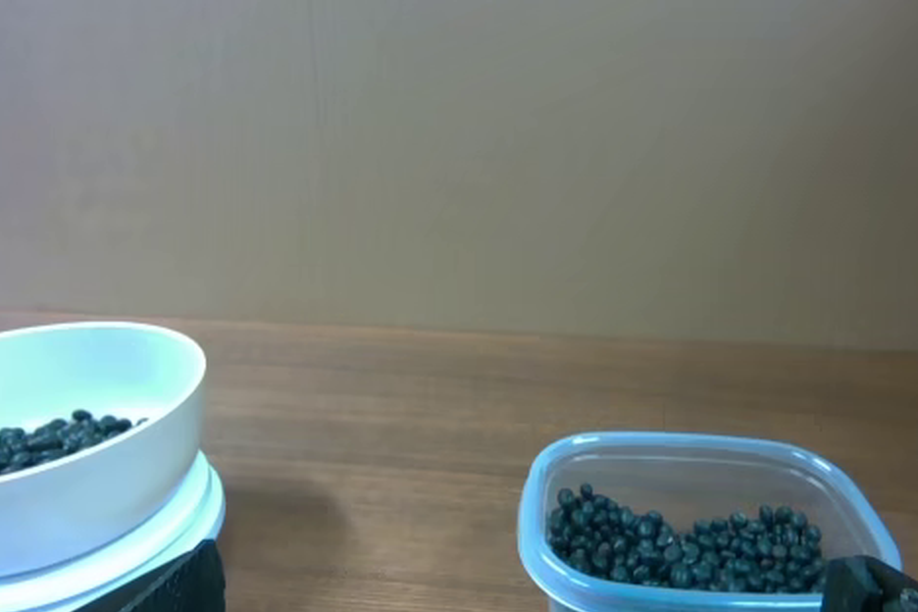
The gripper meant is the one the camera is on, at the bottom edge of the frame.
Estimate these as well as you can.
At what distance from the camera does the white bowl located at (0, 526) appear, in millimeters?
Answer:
About 253 mm from the camera.
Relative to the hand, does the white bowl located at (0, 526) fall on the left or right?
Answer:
Easy: left.
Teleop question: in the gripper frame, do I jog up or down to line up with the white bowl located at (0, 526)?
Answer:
Move down.
